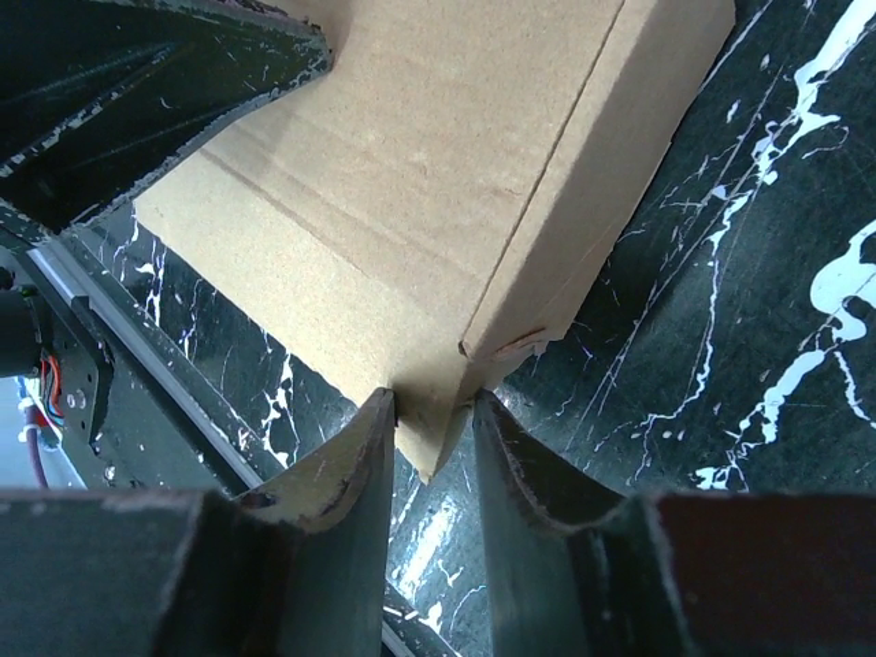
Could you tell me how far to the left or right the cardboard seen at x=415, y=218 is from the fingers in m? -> left: 0.005
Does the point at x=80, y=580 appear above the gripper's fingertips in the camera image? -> no
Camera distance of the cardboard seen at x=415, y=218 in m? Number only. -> 0.126
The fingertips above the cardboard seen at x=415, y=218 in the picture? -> no
